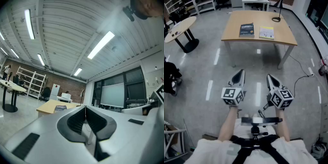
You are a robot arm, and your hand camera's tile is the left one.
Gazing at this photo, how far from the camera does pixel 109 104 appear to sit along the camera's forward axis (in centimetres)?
237.8

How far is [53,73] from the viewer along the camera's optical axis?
4210mm

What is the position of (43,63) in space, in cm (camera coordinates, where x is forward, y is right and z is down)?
(273.1, -262.5, -127.5)

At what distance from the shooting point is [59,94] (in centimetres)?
409.8

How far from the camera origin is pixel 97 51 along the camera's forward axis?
1.428 m

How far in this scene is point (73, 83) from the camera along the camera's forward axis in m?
4.761

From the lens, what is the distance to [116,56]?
66.24 inches

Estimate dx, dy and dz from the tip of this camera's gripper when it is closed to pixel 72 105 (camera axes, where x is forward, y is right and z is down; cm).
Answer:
(116.1, -29.2, 60.5)

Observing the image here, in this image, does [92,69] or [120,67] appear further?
[92,69]

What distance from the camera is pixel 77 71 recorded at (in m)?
3.081

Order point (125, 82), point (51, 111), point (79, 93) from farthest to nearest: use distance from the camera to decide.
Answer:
point (79, 93) > point (125, 82) > point (51, 111)

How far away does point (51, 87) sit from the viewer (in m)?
3.955

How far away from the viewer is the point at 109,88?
273.2 cm

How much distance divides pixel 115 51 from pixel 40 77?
5577 millimetres

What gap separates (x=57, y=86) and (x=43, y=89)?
1.390m

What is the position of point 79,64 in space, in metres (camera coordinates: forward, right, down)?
(2.944, -0.157, -1.078)

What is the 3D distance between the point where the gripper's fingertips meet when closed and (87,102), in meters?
4.306

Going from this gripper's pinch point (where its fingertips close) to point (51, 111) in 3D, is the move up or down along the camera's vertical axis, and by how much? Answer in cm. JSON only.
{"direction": "down", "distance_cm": 35.8}

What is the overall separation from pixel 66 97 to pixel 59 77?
2611 millimetres

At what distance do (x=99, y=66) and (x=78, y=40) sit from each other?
173.9cm

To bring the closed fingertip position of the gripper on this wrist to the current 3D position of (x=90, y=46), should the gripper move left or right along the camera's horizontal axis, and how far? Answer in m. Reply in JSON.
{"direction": "right", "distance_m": 0.302}

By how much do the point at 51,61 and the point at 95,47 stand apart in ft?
10.776

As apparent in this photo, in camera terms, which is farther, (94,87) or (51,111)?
(94,87)

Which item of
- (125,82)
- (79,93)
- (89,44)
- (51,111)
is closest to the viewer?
(51,111)

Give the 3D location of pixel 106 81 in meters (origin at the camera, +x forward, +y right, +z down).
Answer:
(3.250, 1.769, -0.013)

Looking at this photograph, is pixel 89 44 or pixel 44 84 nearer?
pixel 89 44

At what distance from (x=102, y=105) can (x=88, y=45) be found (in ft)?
10.971
